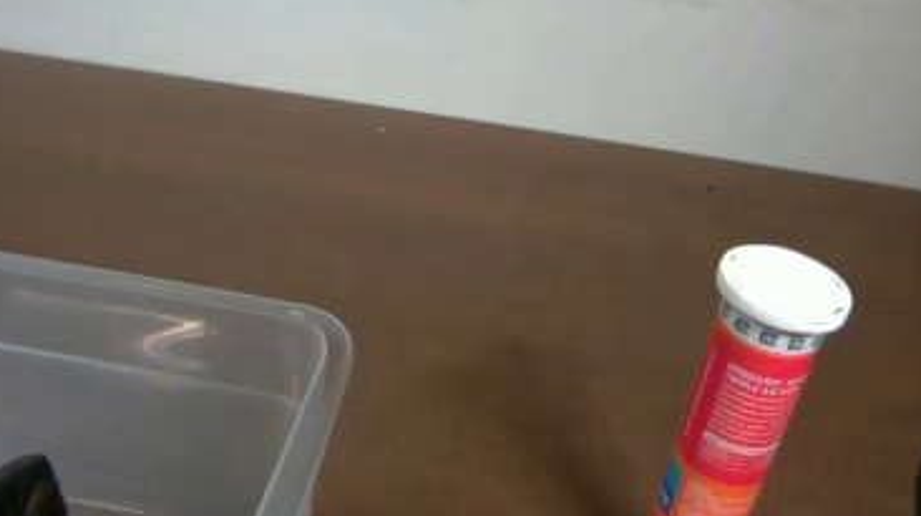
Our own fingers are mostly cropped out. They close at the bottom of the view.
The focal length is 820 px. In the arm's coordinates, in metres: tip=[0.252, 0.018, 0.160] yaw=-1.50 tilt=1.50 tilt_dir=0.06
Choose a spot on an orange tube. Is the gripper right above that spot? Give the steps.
Orange tube: pixel (743, 431)
Where the gripper would land: below the image
Offset right in the image ≈ 0.083 m
Offset up in the image ≈ 0.094 m
Image right, in the arm's axes = (cos(yaw), sin(yaw)) = (cos(-1.50), sin(-1.50)) = (0.071, -0.997)
Image up, in the arm's axes = (-sin(yaw), cos(yaw)) = (0.997, 0.071)
Move = offset right × image right + offset up × image up = 0.083 × (0.071, -0.997) + 0.094 × (0.997, 0.071) = (0.100, -0.076) m
Target = tip + move = (0.252, 0.018) + (0.100, -0.076) = (0.352, -0.058) m
Length of the move = √(0.100² + (-0.076)²) = 0.126 m
Lined up (within 0.02 m)? 0.126 ≥ 0.02, so no
